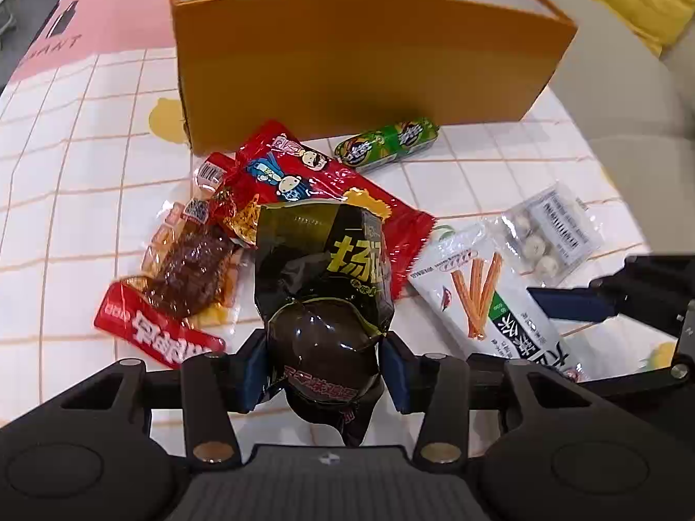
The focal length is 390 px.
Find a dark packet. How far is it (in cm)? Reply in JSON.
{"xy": [322, 265], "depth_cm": 12.9}
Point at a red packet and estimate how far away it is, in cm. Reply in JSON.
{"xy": [273, 169], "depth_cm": 20.8}
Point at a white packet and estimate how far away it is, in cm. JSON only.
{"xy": [509, 326], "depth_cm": 18.5}
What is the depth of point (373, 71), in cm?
22.3
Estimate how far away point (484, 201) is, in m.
0.264
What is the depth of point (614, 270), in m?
0.254
